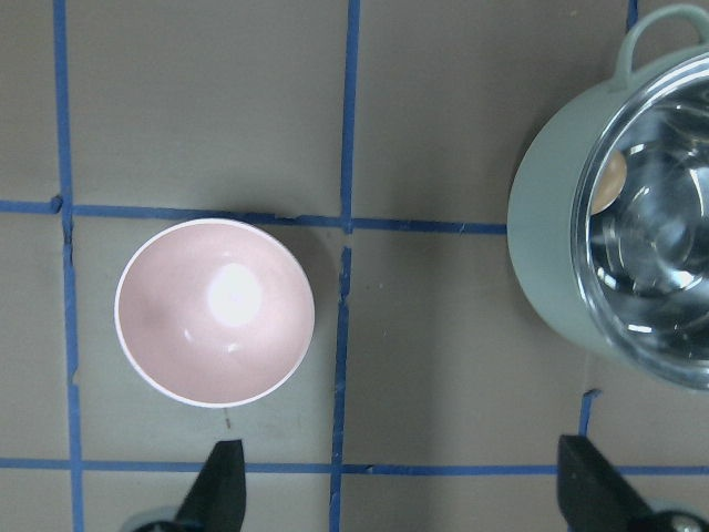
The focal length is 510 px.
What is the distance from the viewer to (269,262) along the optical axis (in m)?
0.433

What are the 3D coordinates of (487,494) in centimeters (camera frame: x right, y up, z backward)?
(12.8, -22.3, -50.6)

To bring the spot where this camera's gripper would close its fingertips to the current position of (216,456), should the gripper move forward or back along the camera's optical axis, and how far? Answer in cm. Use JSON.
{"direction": "back", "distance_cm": 2.6}

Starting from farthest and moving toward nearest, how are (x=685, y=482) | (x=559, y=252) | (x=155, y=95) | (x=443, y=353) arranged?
1. (x=685, y=482)
2. (x=443, y=353)
3. (x=155, y=95)
4. (x=559, y=252)

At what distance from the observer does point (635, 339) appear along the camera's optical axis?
0.359 meters

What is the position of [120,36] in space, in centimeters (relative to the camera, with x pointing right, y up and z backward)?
(-19.6, 19.2, -42.4)

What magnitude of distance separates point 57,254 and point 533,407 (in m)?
0.457

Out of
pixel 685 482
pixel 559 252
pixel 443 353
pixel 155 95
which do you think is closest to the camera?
pixel 559 252

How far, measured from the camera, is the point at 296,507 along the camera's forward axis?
0.494 metres

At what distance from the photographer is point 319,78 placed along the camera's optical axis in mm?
439

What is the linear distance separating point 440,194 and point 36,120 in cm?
35.0

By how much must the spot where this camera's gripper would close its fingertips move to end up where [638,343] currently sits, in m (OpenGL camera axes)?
(0.185, 0.005, -0.200)

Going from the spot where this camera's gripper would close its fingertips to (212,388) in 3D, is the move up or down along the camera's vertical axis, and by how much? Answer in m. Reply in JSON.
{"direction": "down", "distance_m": 0.042}

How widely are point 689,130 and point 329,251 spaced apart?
0.311 metres

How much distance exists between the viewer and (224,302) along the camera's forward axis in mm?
452

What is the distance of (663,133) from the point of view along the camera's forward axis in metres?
0.415

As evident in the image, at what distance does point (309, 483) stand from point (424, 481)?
0.111m

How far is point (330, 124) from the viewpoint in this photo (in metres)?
0.446

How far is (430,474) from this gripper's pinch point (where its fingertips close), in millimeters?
372

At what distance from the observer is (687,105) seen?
38.8 centimetres

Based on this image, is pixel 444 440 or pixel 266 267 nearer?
pixel 266 267

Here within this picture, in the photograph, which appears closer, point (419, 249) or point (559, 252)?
point (559, 252)

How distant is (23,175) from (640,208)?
52.2 centimetres

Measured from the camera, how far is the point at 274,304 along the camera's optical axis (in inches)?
17.69

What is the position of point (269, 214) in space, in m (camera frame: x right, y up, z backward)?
(-0.077, 0.047, -0.453)

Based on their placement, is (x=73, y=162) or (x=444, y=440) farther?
(x=444, y=440)

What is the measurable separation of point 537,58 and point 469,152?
0.328 feet
